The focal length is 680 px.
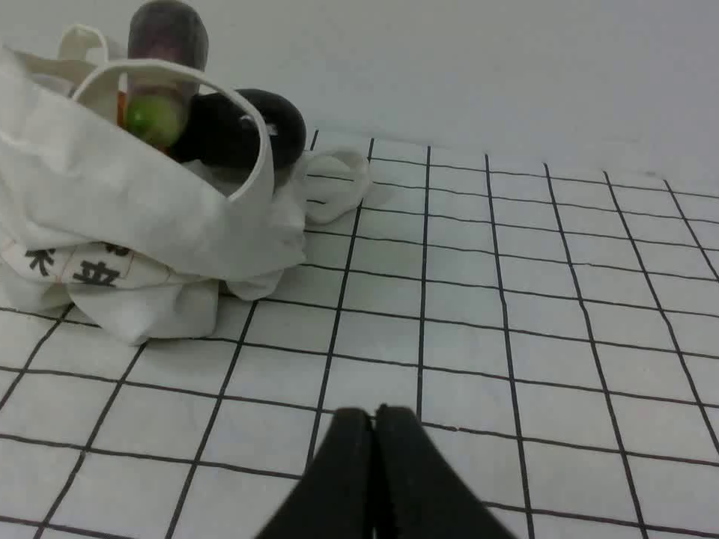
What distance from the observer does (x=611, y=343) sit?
41.3 centimetres

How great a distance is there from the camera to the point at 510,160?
61.2 centimetres

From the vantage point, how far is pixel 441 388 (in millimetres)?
361

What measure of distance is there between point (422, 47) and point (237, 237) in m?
0.314

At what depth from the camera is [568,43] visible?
1.807ft

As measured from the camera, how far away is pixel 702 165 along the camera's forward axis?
1.989 ft

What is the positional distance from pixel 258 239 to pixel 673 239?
0.350 m

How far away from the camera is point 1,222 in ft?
0.973

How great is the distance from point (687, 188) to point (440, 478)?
598mm

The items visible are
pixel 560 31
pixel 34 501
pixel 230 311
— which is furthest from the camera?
pixel 560 31

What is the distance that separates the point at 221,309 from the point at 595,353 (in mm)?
221

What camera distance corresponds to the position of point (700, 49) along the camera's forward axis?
544mm

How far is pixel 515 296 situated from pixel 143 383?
0.237 m

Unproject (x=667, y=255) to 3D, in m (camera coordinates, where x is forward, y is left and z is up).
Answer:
(0.507, -0.225, 0.010)

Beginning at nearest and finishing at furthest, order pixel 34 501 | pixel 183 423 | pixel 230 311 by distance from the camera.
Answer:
pixel 34 501 → pixel 183 423 → pixel 230 311

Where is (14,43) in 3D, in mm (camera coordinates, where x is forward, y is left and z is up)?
(581, 297, 195)

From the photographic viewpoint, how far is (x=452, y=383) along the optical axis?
36.6 centimetres

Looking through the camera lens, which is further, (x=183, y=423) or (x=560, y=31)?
(x=560, y=31)

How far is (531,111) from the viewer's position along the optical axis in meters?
0.591

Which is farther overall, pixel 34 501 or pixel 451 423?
pixel 451 423

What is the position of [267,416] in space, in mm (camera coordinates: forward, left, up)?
(327, 44, -71)

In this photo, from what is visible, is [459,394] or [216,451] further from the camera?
[459,394]

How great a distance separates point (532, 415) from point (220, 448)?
0.524ft
